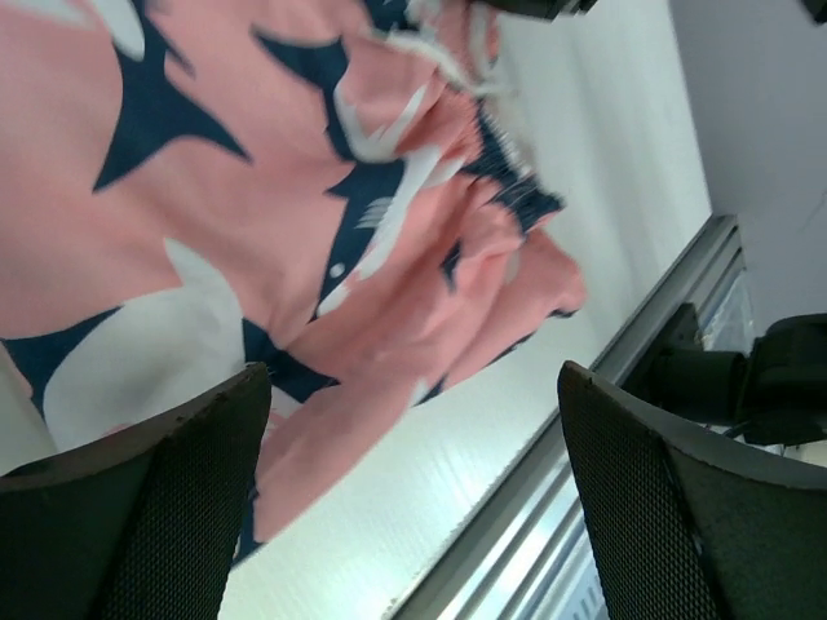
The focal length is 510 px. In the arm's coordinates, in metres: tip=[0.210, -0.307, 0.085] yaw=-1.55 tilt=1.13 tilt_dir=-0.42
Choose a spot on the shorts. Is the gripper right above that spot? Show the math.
Shorts: at (259, 194)
Where the gripper would land: (336, 370)
Offset right in the picture ≈ -0.029 m
Offset up in the picture ≈ 0.059 m
Picture right, in the arm's axes = (cos(yaw), sin(yaw)) = (cos(-1.55), sin(-1.55)) = (0.021, -1.000)
Picture up, in the arm's axes = (-sin(yaw), cos(yaw)) = (1.000, 0.021)
Move = offset right × picture right + offset up × picture up = -0.029 × (0.021, -1.000) + 0.059 × (1.000, 0.021) = (0.058, 0.030) m
New position = tip + move = (0.210, -0.307) + (0.058, 0.030) = (0.268, -0.277) m
Distance to move = √(0.058² + 0.030²) = 0.065 m
Lined up (within 0.02 m)? 0.065 ≥ 0.02, so no
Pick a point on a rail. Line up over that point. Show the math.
Rail: at (618, 351)
Where the gripper would land: (336, 370)
Offset right in the picture ≈ 0.299 m
Offset up in the picture ≈ 0.006 m
Picture right, in the arm's axes = (cos(yaw), sin(yaw)) = (cos(-1.55), sin(-1.55)) = (0.021, -1.000)
Picture up, in the arm's axes = (-sin(yaw), cos(yaw)) = (1.000, 0.021)
Move = offset right × picture right + offset up × picture up = 0.299 × (0.021, -1.000) + 0.006 × (1.000, 0.021) = (0.012, -0.299) m
New position = tip + move = (0.210, -0.307) + (0.012, -0.299) = (0.222, -0.606) m
Distance to move = √(0.012² + (-0.299)²) = 0.299 m
Lined up before the move (within 0.02 m)? 0.299 ≥ 0.02, so no
